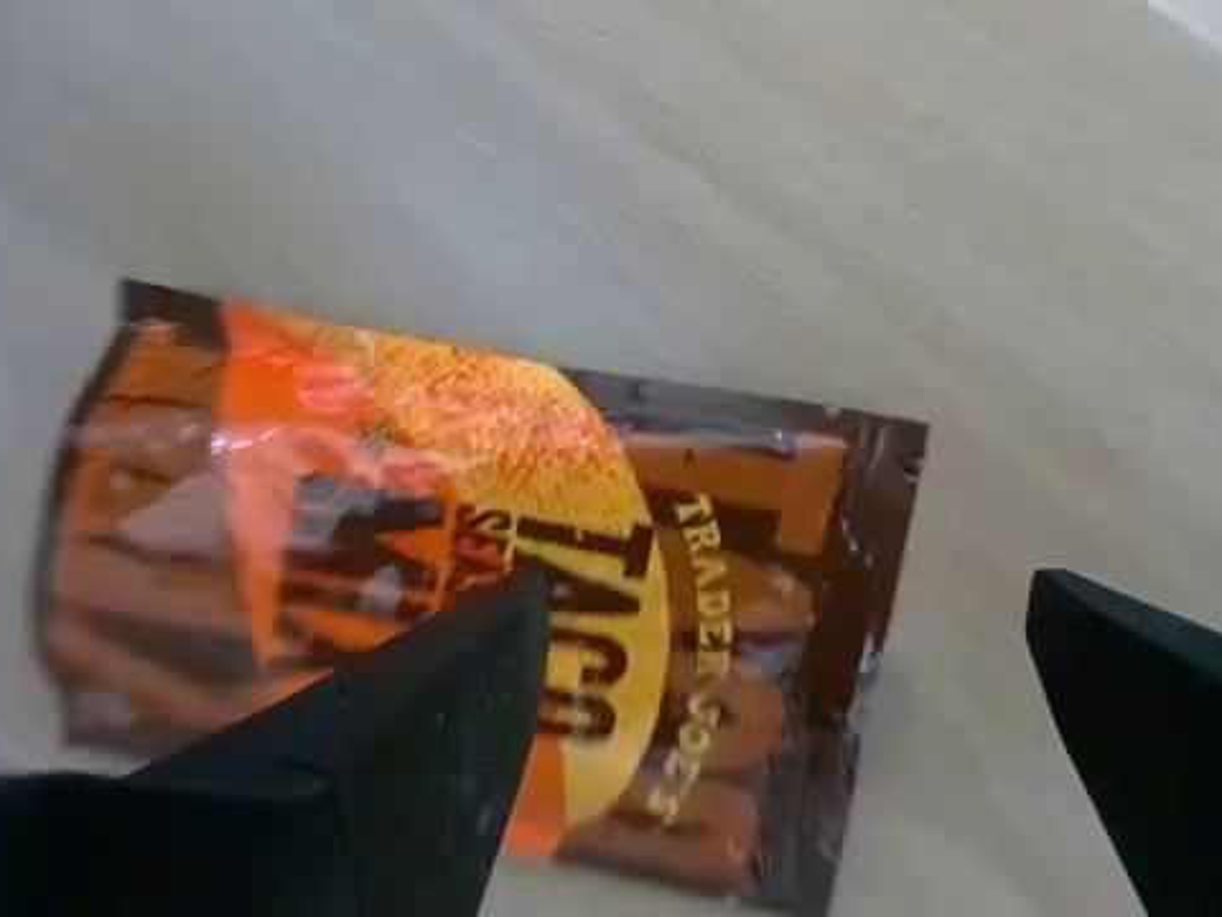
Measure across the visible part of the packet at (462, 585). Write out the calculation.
Real size: about 12.5 cm
Edges: (46, 498), (871, 671)
Size in pixels = sqrt((871 - 46)^2 + (671 - 498)^2) = 843 px
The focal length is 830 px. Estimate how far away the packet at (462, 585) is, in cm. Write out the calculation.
Depth = focal length * real size / size in pixels = 830 * 12.5 / 843 = 12.3 cm
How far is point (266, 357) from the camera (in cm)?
12.2
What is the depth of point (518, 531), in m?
0.121
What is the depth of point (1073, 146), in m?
0.119
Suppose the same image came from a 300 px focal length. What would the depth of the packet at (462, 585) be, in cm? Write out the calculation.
Depth = focal length * real size / size in pixels = 300 * 12.5 / 843 = 4.4 cm
